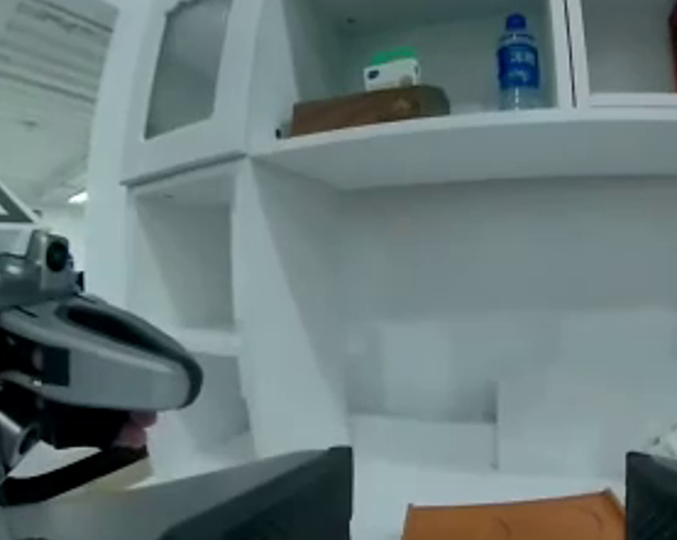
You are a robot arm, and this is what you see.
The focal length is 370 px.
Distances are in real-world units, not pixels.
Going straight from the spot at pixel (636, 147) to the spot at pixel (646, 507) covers 0.440 m.
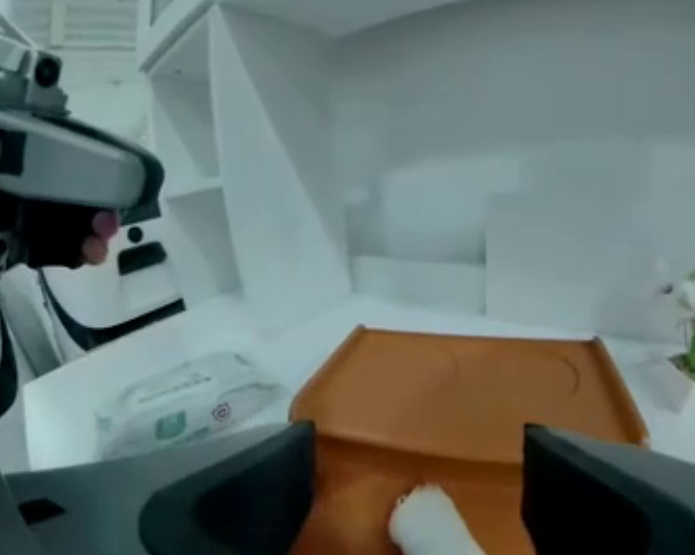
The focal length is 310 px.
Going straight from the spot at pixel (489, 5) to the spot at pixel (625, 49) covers 0.214 m.
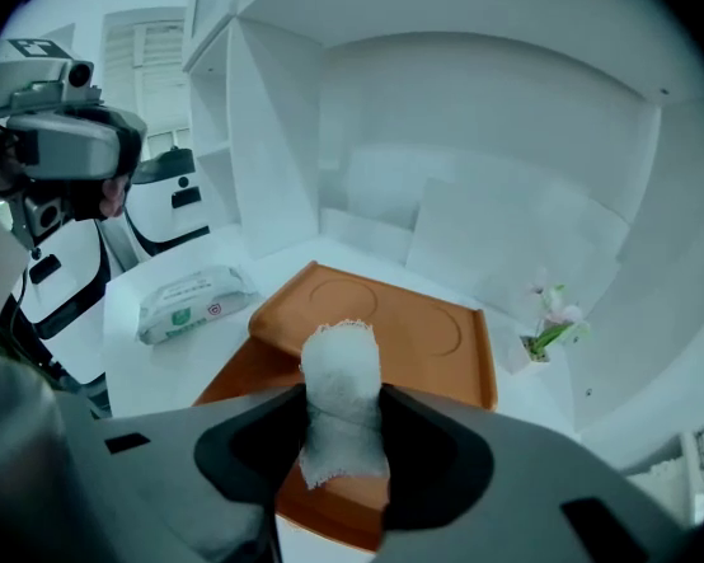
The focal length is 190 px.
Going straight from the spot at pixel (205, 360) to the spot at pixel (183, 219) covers 0.915 m.
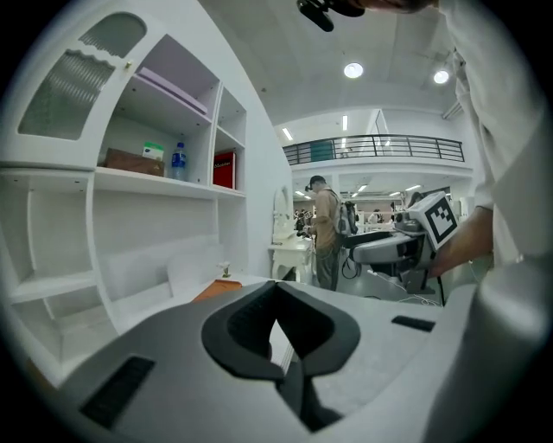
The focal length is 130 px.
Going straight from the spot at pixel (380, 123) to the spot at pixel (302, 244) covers 5.639 m.
